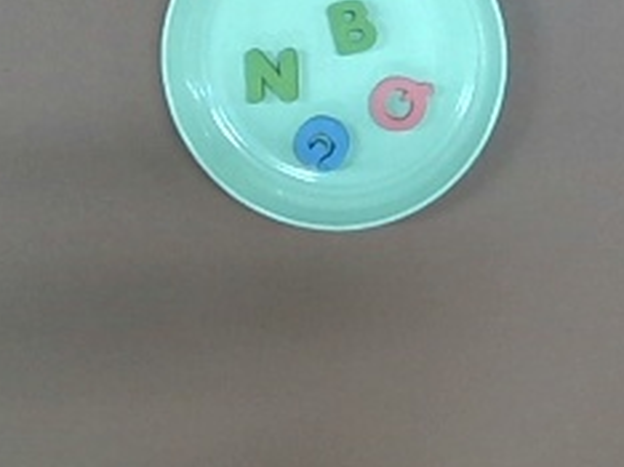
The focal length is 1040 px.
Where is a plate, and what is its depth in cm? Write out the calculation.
Position in the image: (334, 49)
Endpoints: (161, 57), (505, 57)
Apparent size = 505 − 161 = 344 px
True size ≈ 19.8 cm
Depth = focal length × true size ÷ apparent size = 1040 × 19.8 ÷ 344 = 59.9 cm
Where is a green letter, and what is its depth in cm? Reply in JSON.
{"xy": [262, 76], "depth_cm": 61.4}
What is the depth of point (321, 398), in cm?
65.3
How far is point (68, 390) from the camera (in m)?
0.655
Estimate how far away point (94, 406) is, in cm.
65.7
